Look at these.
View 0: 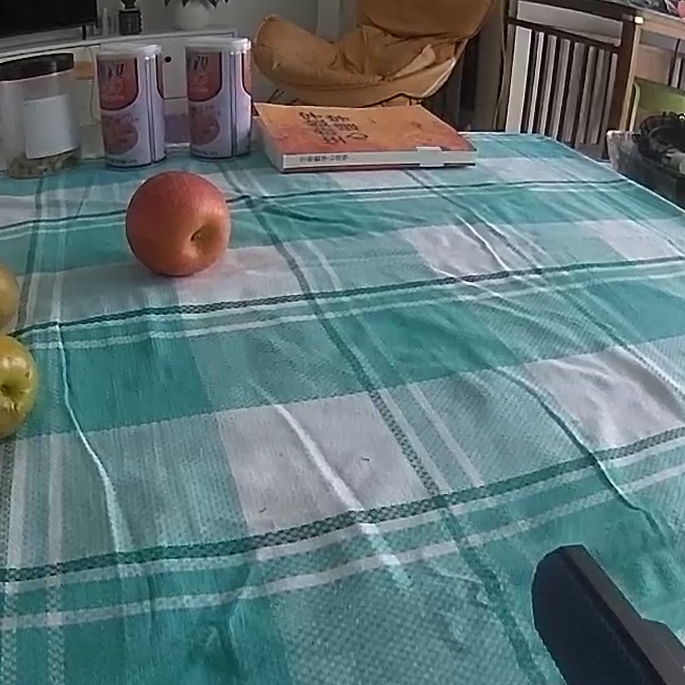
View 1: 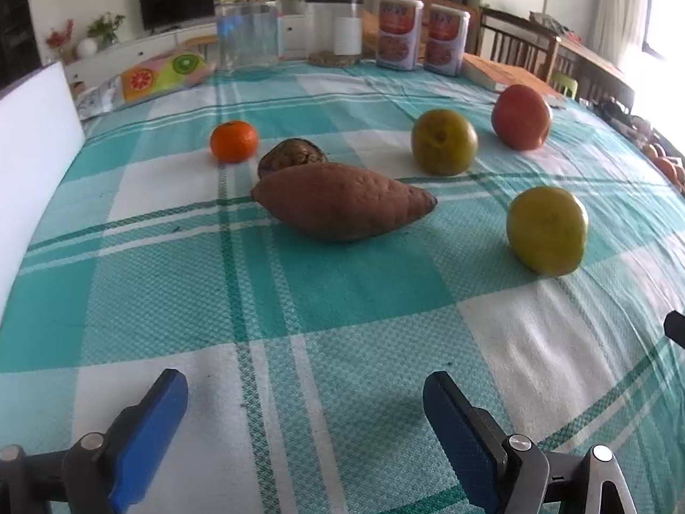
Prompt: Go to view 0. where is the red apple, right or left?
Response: left

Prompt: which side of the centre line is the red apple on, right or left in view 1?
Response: right

